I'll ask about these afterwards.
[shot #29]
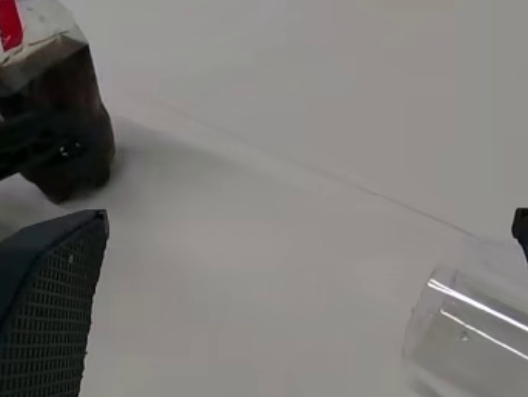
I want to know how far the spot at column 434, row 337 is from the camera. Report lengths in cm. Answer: 26 centimetres.
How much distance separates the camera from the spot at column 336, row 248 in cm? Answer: 31 centimetres.
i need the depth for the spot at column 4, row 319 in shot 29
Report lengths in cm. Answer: 7 centimetres.
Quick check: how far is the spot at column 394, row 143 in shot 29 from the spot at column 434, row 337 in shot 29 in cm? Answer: 14 centimetres.
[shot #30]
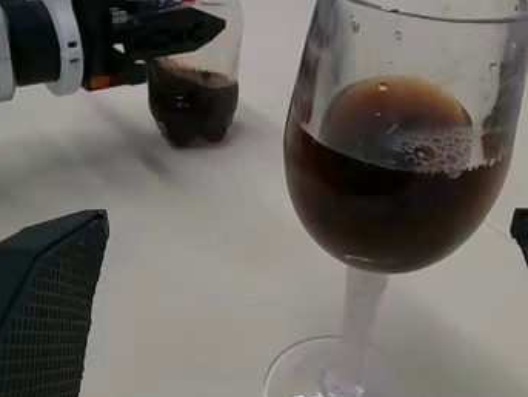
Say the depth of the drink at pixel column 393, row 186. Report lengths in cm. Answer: 18 centimetres.
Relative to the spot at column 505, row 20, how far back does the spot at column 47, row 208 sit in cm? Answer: 20 centimetres.
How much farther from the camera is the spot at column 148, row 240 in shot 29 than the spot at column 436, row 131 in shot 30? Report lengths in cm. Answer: 16 centimetres.
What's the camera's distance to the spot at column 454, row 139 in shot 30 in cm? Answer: 17 centimetres.
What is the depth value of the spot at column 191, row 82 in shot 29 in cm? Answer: 45 centimetres.
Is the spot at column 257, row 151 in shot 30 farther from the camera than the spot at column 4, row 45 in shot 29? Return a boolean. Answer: True
